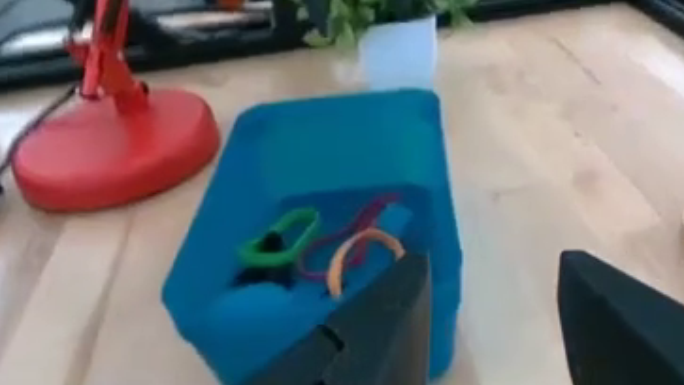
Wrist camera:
Q: Looking at the image, is the small potted plant situated on the gripper's left or right?
A: left
Q: lateral delta fingertips to the teal-blue bin at <323, 153>
In meters, please.
A: left 0.085m
Q: Does the TCP fall short of the teal-blue bin at <323, 153> after 0.62m along its heading? (yes/no)
A: no
